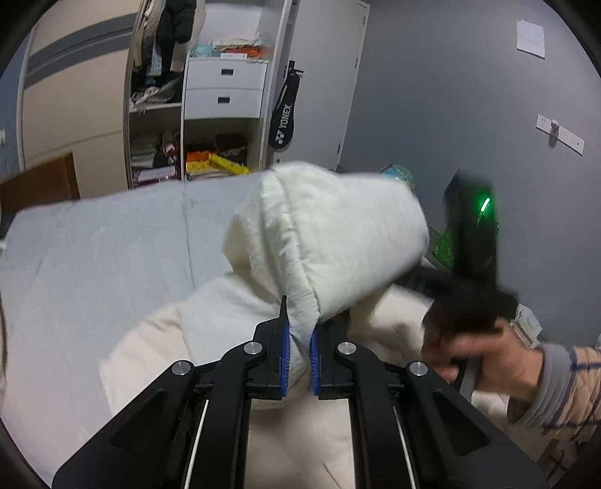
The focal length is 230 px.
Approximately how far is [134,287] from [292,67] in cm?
193.0

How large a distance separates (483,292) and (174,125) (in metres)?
1.901

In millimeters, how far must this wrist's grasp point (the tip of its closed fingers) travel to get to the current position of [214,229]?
517

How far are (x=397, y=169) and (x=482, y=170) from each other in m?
0.609

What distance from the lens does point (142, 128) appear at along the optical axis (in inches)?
48.75

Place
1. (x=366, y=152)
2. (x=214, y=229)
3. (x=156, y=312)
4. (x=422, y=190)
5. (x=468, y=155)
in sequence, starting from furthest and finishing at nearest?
(x=366, y=152) → (x=422, y=190) → (x=468, y=155) → (x=214, y=229) → (x=156, y=312)

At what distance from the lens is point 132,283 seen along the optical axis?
38.7 cm

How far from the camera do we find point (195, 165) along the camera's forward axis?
143.0 centimetres

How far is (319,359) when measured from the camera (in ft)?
0.261

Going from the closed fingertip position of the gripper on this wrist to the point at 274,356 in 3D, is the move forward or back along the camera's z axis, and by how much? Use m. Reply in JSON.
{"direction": "back", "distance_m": 0.052}

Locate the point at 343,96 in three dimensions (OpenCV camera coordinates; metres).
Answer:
(0.419, -1.432, 1.869)

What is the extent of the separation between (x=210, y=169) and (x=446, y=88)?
1772 mm

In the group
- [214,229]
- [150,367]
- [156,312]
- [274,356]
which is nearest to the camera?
[274,356]

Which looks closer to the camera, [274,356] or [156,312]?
[274,356]

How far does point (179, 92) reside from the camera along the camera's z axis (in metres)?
1.052

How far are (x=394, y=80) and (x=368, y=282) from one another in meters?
2.076

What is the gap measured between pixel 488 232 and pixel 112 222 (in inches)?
32.31

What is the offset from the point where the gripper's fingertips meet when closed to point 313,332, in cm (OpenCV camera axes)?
(0.6, 0.3, -3.3)

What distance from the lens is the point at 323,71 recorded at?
161.5 centimetres

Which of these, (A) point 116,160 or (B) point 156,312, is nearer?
(B) point 156,312

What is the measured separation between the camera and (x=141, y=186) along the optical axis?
1.248 meters

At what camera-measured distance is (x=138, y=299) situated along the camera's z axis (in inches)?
14.23

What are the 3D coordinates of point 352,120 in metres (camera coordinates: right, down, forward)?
(0.524, -1.234, 2.015)

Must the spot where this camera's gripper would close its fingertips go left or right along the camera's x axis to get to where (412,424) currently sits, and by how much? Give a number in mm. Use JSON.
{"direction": "right", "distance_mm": 37}

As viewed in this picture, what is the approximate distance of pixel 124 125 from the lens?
2.936ft

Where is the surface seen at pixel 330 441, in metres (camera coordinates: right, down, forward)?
(0.038, 0.242, 0.208)

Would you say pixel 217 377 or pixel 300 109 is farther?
pixel 300 109
